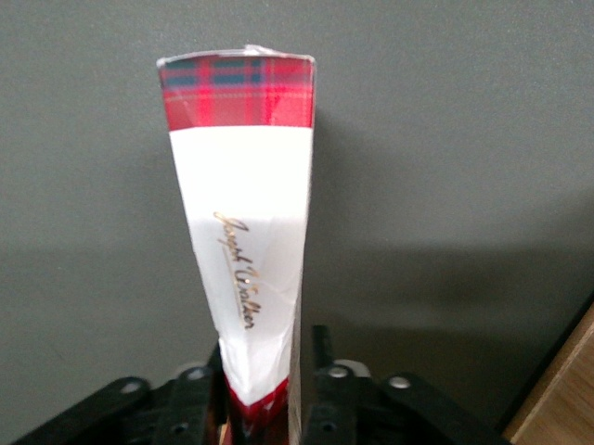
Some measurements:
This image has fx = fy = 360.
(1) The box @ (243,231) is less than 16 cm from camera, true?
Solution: yes
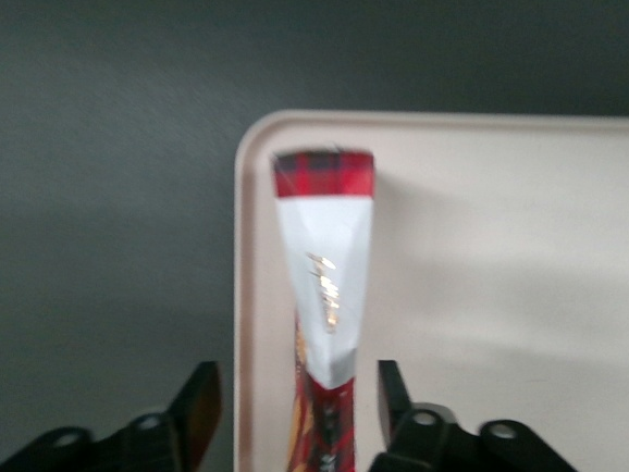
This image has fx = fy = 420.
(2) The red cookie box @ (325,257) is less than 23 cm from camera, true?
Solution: yes
